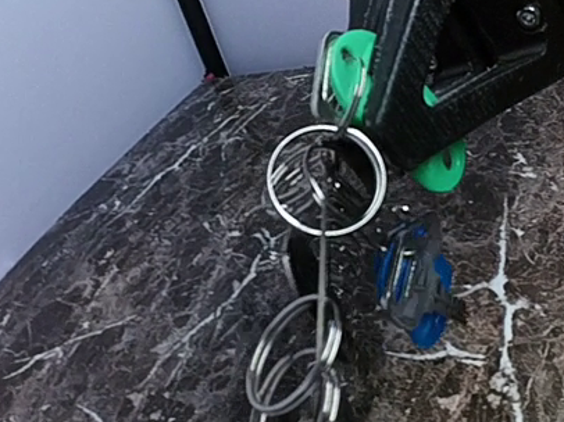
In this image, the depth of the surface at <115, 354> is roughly 16.1 inches.
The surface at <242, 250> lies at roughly 18.4 inches from the camera.
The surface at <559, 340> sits 11.0 inches from the camera.
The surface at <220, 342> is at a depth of 15.2 inches.
